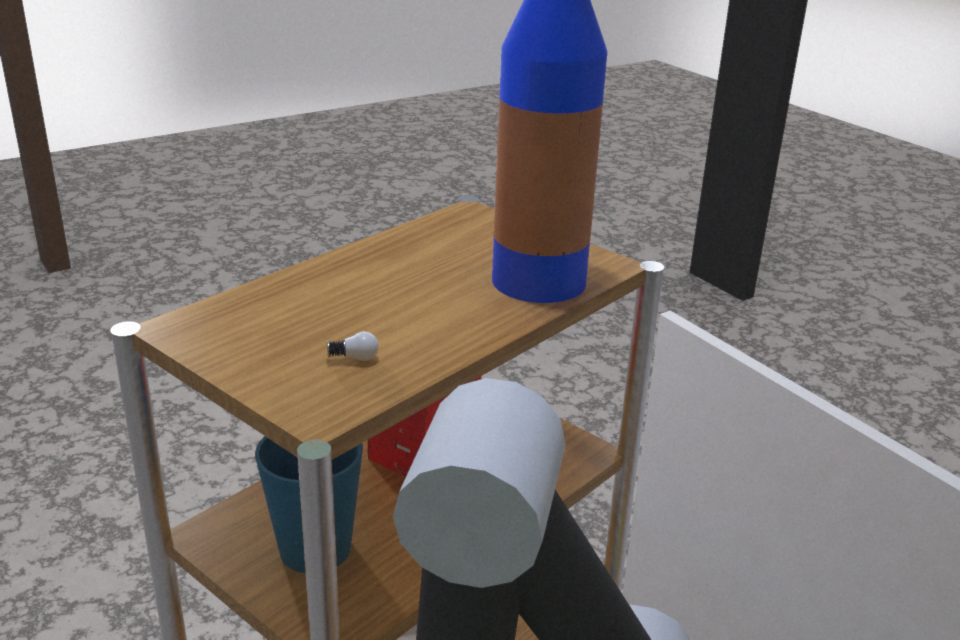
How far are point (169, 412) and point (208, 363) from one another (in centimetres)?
238.4

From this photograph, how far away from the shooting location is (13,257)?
3.817 metres

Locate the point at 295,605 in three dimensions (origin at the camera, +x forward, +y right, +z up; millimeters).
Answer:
(744, -138, -213)

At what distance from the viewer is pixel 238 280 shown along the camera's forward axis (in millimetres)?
3706

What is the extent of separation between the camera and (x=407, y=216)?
4295 millimetres

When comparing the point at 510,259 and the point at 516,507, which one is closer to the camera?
the point at 516,507

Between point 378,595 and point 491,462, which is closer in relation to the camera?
point 491,462

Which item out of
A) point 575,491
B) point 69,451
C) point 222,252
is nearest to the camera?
point 575,491

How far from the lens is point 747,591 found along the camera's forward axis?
55.24 inches

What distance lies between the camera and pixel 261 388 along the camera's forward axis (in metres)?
0.652

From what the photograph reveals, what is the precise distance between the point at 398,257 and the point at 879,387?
2.719m

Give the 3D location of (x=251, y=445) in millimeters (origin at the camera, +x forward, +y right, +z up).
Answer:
(2804, -642, -353)

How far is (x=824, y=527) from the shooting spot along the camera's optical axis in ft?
4.109

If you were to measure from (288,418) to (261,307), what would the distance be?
0.501 ft

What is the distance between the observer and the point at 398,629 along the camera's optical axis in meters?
0.735

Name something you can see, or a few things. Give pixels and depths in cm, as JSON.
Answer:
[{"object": "bulb", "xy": [355, 347], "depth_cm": 67.5}]

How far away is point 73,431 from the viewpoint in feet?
9.304

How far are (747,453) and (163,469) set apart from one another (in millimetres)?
1837
